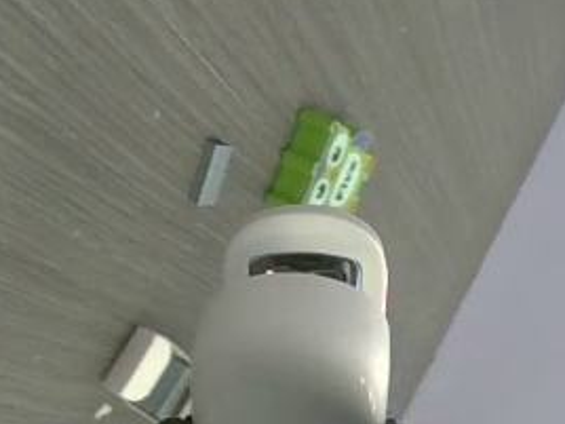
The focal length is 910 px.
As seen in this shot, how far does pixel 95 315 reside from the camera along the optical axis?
0.35 metres

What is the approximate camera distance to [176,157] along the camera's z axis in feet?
1.19

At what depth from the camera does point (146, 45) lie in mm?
324

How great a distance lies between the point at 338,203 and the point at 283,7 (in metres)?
0.12

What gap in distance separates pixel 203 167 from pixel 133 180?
0.141 feet

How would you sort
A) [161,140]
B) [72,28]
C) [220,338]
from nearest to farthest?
1. [220,338]
2. [72,28]
3. [161,140]

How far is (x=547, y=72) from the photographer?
0.80 m

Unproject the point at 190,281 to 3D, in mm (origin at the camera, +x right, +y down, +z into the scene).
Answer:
(-41, 32, 408)

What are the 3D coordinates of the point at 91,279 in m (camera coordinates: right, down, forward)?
(-0.071, 0.026, 0.343)

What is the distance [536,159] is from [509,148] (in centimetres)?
11.1

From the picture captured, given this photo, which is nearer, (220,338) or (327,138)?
(220,338)

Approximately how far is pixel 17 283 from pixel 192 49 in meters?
0.11

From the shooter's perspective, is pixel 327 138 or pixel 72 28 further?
pixel 327 138

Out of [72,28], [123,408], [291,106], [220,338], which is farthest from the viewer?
[291,106]

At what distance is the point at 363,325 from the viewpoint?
12.4cm

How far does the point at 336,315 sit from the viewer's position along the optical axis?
4.86 inches

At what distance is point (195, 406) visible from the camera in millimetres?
126

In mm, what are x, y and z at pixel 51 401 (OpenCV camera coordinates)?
(-90, 74, 349)

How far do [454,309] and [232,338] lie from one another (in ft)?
2.50

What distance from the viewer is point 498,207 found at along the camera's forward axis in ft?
2.75

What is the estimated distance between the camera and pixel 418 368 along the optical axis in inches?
32.33

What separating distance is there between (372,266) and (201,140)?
8.56 inches

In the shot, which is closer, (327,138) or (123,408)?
(123,408)
